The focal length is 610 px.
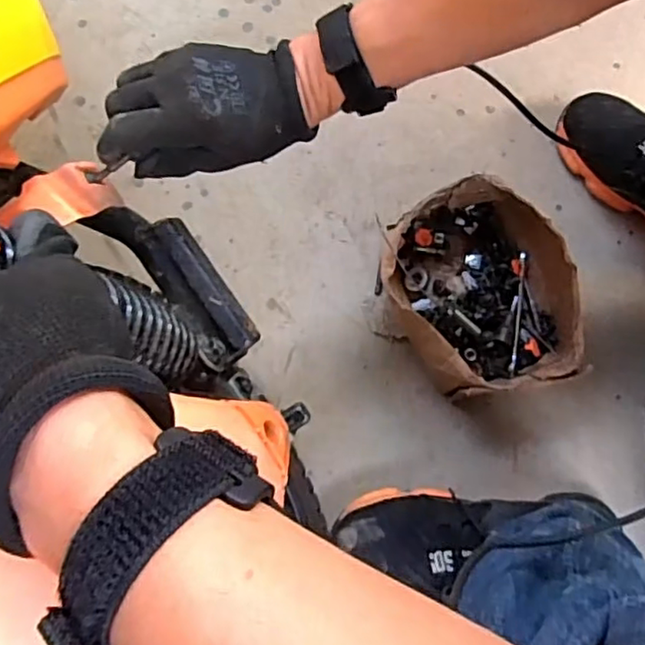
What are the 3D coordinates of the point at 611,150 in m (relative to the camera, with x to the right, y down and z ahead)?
(0.310, -0.186, 0.621)

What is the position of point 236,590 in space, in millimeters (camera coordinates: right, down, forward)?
(-20, 61, 158)

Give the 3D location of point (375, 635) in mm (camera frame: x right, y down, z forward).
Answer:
(13, 70, 153)

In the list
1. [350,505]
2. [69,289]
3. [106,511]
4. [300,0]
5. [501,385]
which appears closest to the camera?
[106,511]

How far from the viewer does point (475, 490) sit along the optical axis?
25.00 inches

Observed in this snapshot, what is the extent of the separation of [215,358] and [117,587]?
0.765 ft

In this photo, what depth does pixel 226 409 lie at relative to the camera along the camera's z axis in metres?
0.370

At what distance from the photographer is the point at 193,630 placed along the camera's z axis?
0.155 metres

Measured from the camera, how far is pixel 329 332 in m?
0.665

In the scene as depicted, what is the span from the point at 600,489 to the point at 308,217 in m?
0.409

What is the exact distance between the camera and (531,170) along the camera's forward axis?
683mm

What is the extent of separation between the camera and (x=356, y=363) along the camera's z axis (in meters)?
0.660

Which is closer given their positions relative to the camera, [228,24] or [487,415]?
[487,415]

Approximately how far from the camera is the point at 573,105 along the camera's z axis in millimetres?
652

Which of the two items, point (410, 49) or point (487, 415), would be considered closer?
point (410, 49)

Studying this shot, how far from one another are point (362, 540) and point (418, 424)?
128 mm

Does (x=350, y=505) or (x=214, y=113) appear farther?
(x=350, y=505)

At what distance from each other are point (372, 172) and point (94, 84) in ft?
1.160

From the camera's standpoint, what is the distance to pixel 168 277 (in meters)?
0.427

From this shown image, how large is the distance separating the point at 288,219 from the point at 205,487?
0.527m

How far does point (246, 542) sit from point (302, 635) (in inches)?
1.05

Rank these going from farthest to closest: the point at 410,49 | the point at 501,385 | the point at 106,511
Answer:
the point at 501,385 → the point at 410,49 → the point at 106,511

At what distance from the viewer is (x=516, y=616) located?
36.7 cm
